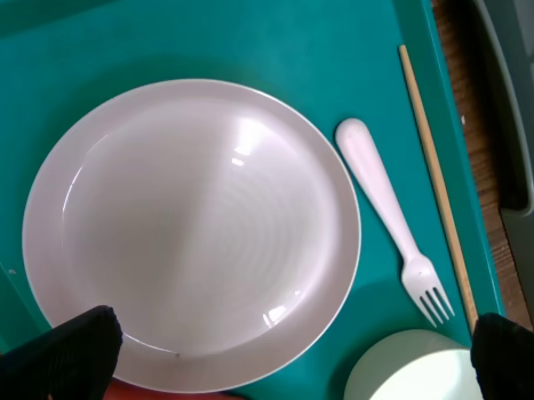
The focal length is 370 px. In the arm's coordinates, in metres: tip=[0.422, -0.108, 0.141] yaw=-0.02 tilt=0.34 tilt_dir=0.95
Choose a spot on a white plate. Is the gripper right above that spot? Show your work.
White plate: at (193, 216)
Going straight down, the gripper lands at: (250, 211)
Gap right in the picture ≈ -0.034 m
Gap up in the picture ≈ -0.002 m
Picture right, in the arm's axes = (cos(yaw), sin(yaw)) = (cos(-0.02), sin(-0.02)) = (1.000, -0.020)
Picture up, in the arm's axes = (-sin(yaw), cos(yaw)) = (0.020, 1.000)
Move = gap right × picture right + gap up × picture up = -0.034 × (1.000, -0.020) + (-0.002) × (0.020, 1.000) = (-0.034, -0.001) m
New position = tip + move = (0.422, -0.108) + (-0.034, -0.001) = (0.388, -0.109) m
Distance to move = √((-0.034)² + (-0.001)²) = 0.034 m
Lined up (within 0.02 m)? 0.034 ≥ 0.02, so no
